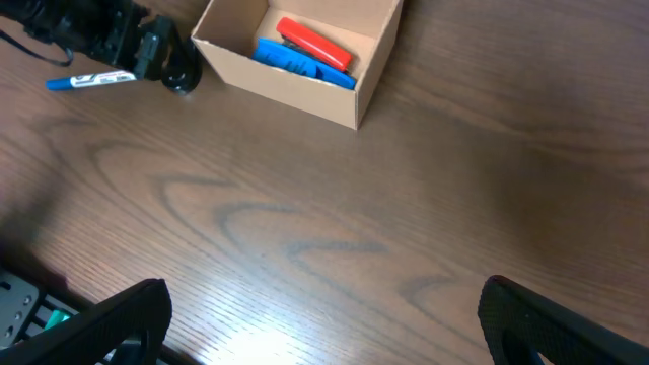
Operator check: the box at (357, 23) left or right of TCP? Answer: right
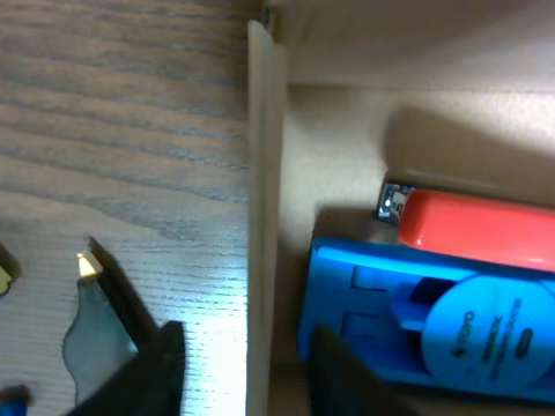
Operator check: the box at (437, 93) left or right of TCP? Answer: right
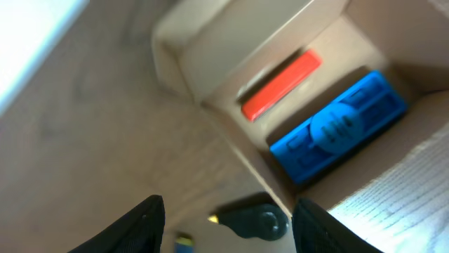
Operator check: the red marker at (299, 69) left or right of TCP? Answer: right
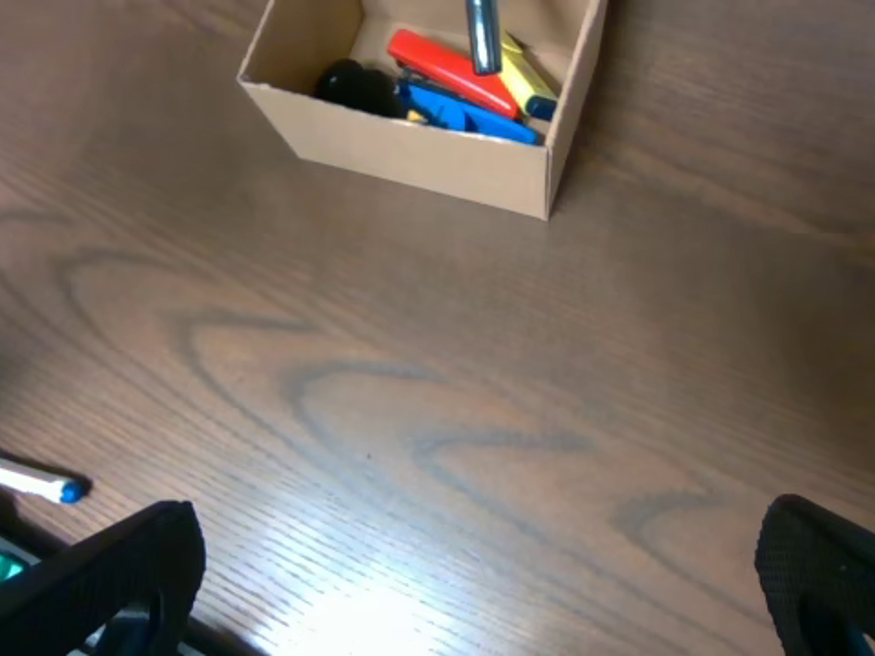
Operator check: the red marker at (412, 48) left or right of TCP? Answer: left
